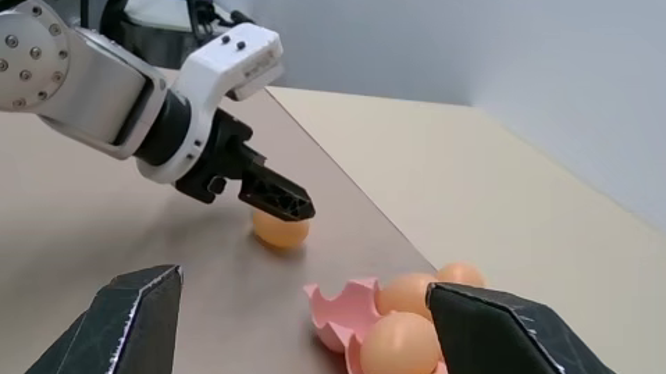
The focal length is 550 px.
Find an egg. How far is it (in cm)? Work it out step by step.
Position in the image: (401, 351)
Endpoints: (365, 335), (435, 363)
Span in the image = √((435 − 365)² + (363 − 335)²) = 75 px
True span ≈ 4.0 cm
Depth = focal length × true span ÷ span in the image = 550 × 4.0 ÷ 75 = 29.3 cm
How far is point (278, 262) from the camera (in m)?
0.41
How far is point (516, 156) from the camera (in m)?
0.75
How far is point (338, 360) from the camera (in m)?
0.34
